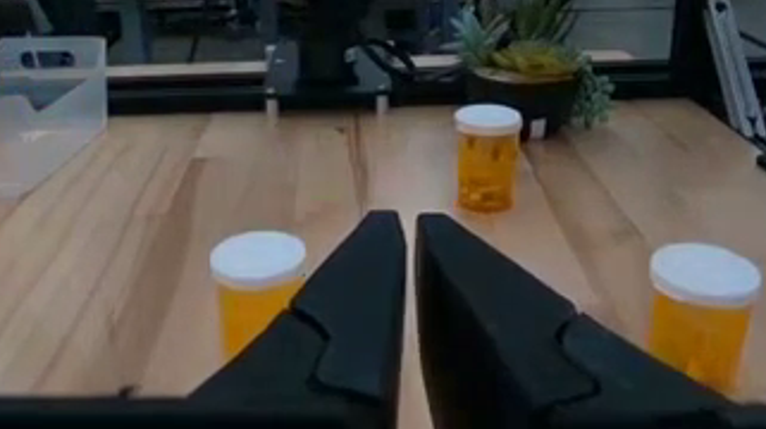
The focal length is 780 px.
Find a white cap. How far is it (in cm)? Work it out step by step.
Location: (707, 277)
Opposite edges: (650, 275), (760, 275)
Size in pixels = 760 - 650 = 110 px
Actual size ≈ 4.7 cm
Depth = focal length * actual size / size in pixels = 780 * 4.7 / 110 = 33.3 cm
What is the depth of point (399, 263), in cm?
8.9
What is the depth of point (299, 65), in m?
0.778
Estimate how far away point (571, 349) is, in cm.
6.7
